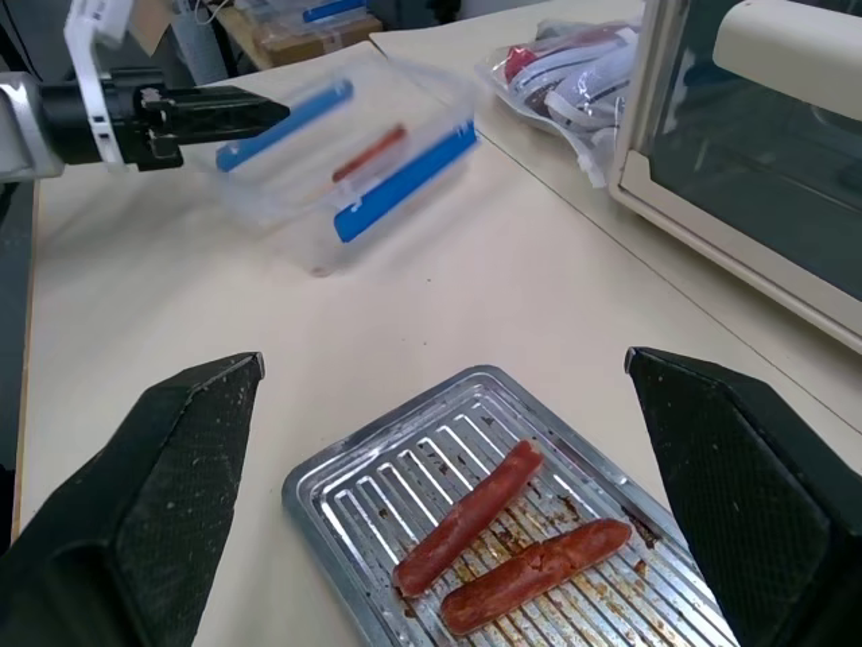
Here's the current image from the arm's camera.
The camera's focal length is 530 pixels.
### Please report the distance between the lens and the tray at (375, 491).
22.8 cm.

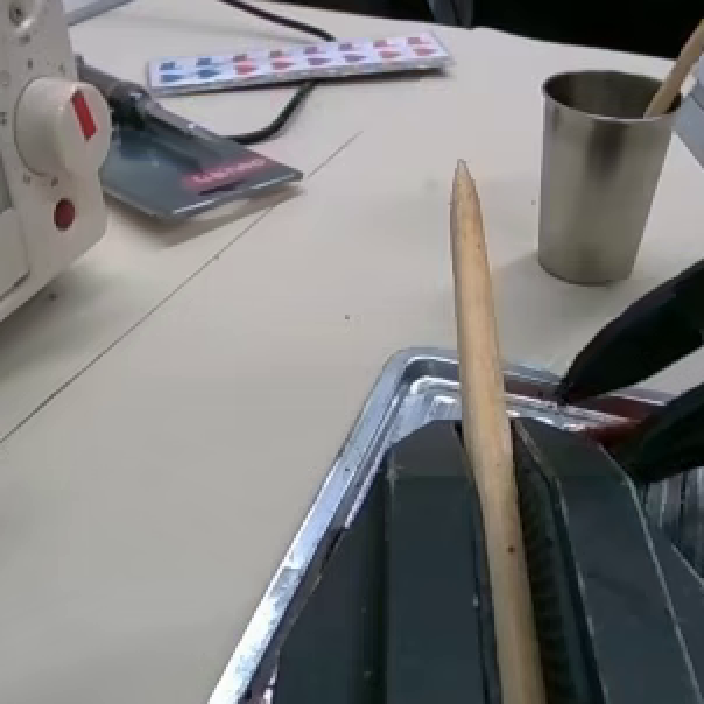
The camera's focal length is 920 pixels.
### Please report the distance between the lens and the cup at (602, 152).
41.7 cm.

